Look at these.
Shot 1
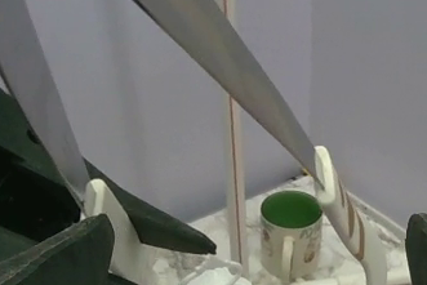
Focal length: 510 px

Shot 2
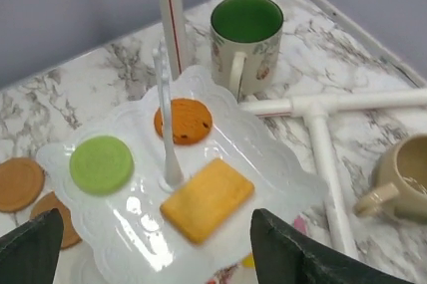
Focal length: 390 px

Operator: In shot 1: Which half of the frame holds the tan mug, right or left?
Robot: Right
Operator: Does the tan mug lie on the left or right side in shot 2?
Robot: Right
